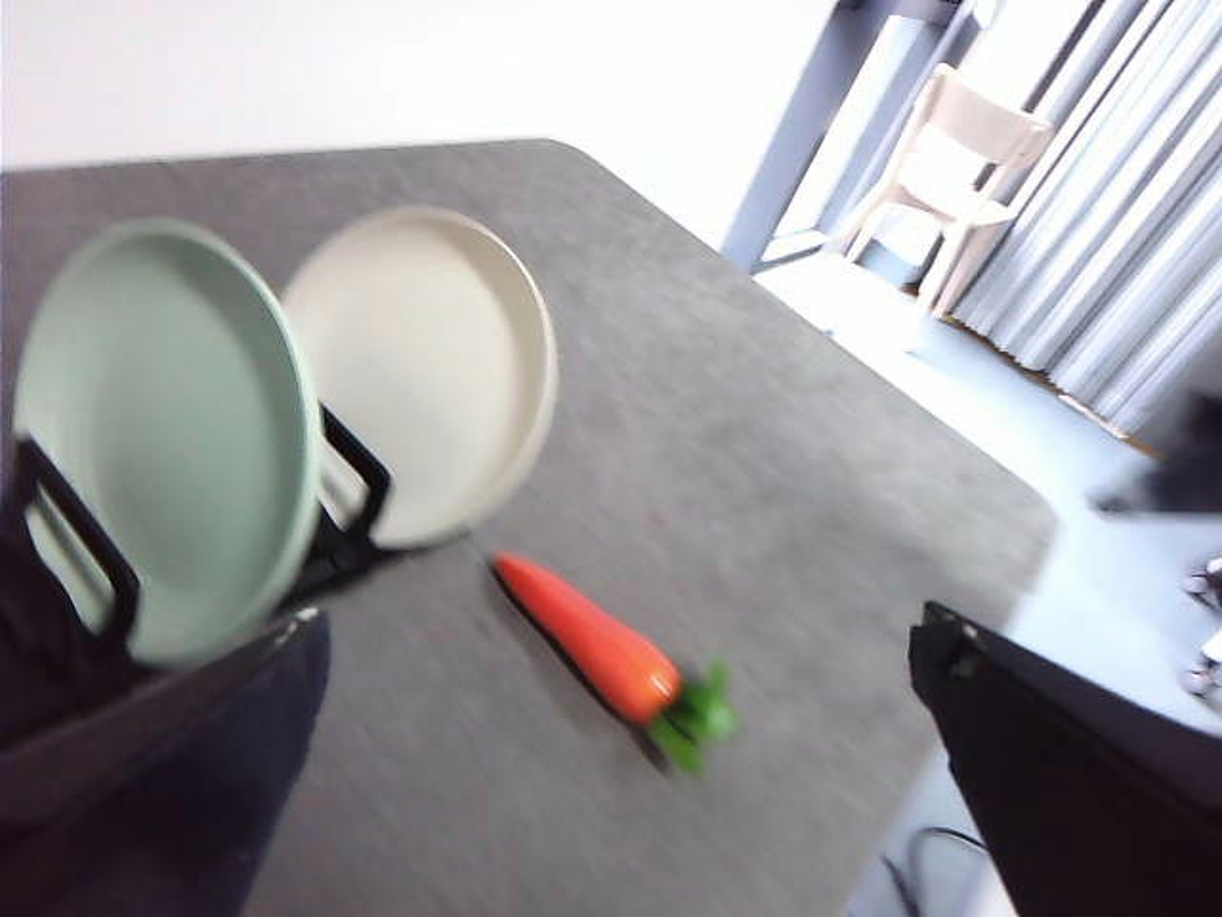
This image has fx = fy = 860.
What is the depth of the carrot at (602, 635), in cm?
52.5
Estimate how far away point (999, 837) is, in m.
0.111
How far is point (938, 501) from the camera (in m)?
0.821
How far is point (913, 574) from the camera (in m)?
0.721
